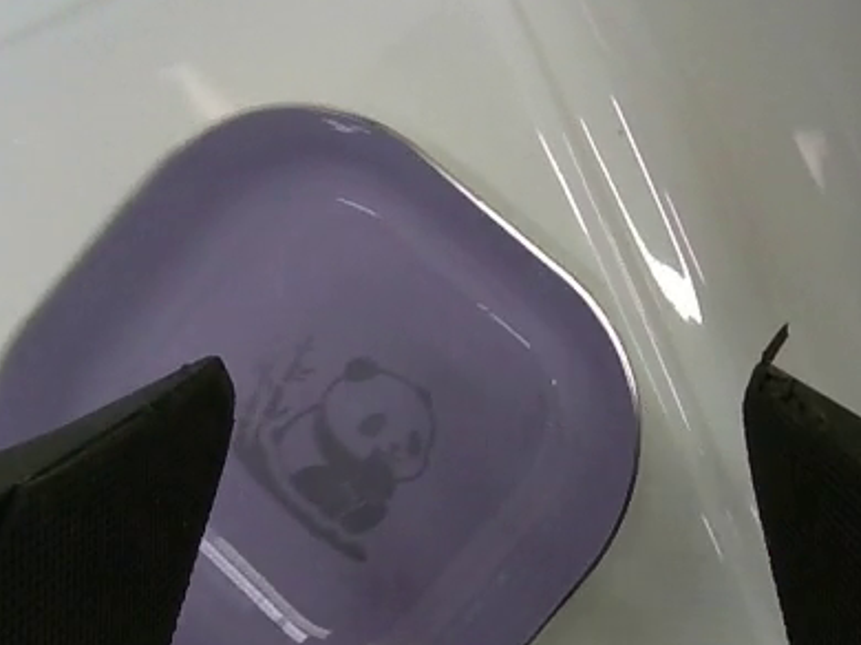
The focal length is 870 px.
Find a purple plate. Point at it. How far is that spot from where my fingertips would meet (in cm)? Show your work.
Where the fingertips would meet: at (484, 381), depth ≈ 14.9 cm
Purple plate: at (429, 480), depth ≈ 23.0 cm
Ahead = object depth - fingertip depth = 23.0 - 14.9 = 8.1 cm
Right of the fingertips ≈ -1.8 cm
Down from the fingertips ≈ 3.5 cm
Distance = sqrt(ahead^2 + right^2 + down^2) = sqrt(8.1^2 + (-1.8)^2 + 3.5^2) = 9.0 cm
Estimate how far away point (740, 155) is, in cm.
24.3
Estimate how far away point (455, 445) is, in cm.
22.9
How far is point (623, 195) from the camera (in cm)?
24.3
